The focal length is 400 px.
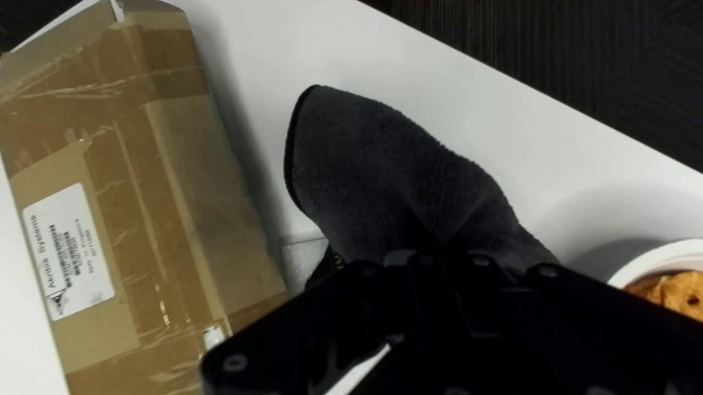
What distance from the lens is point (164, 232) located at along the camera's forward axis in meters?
0.24

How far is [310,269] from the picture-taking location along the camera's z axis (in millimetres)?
290

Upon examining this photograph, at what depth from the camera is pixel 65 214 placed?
260 millimetres

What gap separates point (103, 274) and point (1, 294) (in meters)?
0.13

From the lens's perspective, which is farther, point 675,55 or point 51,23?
point 675,55

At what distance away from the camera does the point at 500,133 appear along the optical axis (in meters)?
0.29

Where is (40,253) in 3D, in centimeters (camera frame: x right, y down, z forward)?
(-20.4, 3.5, 26.3)

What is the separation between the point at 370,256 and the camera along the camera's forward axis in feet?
0.49

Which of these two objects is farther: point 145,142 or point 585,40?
point 585,40

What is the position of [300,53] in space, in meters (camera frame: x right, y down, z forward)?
(-0.041, -0.110, 0.305)

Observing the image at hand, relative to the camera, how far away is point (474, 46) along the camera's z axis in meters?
1.05

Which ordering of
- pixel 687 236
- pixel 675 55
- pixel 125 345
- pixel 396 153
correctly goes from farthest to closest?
pixel 675 55 > pixel 687 236 > pixel 125 345 > pixel 396 153

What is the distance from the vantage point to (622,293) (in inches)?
4.33

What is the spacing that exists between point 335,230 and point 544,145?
20.0cm

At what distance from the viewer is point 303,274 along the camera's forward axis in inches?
11.43

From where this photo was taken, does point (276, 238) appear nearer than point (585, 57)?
Yes

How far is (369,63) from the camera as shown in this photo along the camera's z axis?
0.985 ft

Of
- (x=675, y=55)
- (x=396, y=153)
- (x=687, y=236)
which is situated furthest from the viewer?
(x=675, y=55)

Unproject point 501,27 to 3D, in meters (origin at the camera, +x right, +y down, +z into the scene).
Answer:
(0.377, -0.442, 1.038)

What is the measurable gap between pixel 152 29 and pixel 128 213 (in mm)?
120

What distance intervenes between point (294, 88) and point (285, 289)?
0.486 feet

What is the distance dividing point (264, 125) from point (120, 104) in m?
0.09

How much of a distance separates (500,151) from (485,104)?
0.04 metres
